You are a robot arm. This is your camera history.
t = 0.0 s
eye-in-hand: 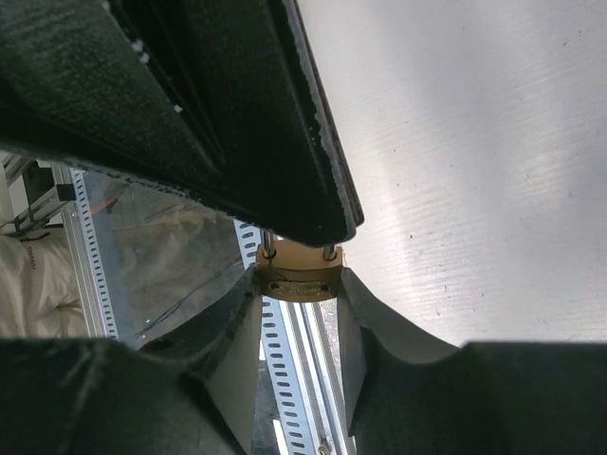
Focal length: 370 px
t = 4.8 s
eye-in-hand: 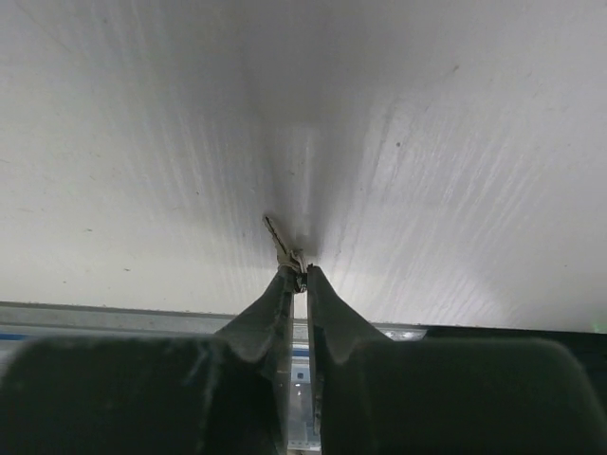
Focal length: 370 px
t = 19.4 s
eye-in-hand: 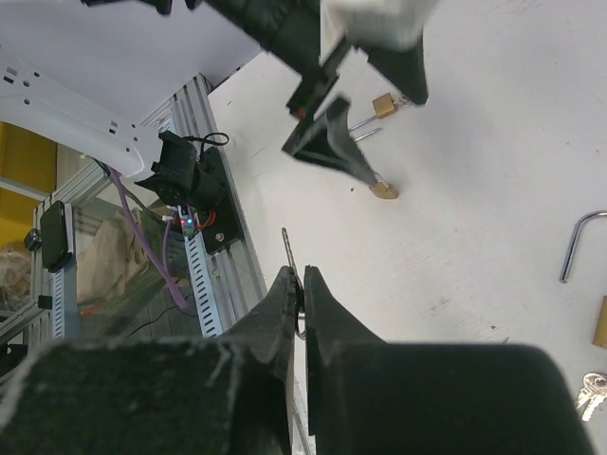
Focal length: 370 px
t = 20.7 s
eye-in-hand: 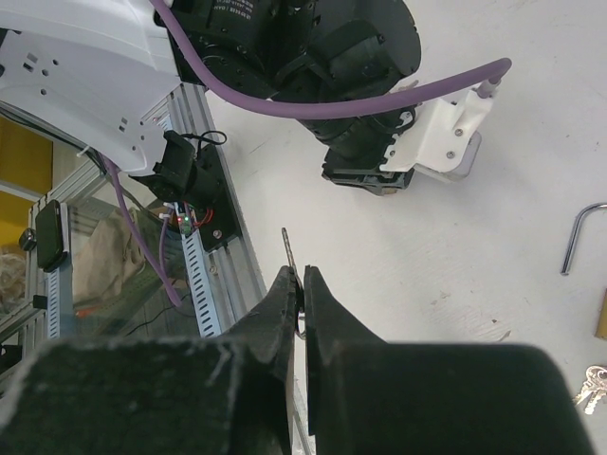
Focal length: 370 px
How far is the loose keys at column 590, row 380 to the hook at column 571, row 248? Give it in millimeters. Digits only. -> 119
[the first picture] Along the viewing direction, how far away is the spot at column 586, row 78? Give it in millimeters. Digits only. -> 211
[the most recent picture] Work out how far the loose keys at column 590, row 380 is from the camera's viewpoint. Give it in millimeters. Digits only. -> 317
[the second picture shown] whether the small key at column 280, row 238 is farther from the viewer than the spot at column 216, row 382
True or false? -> True.
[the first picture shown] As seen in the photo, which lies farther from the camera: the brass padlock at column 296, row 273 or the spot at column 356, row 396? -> brass padlock at column 296, row 273
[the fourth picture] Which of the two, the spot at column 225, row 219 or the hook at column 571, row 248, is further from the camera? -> spot at column 225, row 219
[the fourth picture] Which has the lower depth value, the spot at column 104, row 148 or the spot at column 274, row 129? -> spot at column 104, row 148
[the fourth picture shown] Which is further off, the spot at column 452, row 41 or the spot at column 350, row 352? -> spot at column 452, row 41
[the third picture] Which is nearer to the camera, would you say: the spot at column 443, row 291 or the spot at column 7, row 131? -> spot at column 443, row 291
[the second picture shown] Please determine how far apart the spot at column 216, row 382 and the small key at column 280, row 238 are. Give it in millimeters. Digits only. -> 108
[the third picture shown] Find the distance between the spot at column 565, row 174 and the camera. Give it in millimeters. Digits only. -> 380
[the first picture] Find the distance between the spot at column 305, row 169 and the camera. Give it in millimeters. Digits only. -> 80
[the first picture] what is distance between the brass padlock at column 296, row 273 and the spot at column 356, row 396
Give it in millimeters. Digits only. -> 55
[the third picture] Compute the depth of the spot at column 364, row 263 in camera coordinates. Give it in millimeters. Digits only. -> 458
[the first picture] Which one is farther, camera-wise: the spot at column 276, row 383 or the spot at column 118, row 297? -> spot at column 118, row 297
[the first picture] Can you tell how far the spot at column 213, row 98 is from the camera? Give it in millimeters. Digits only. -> 70
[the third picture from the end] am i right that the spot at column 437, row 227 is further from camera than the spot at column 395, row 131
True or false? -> True.
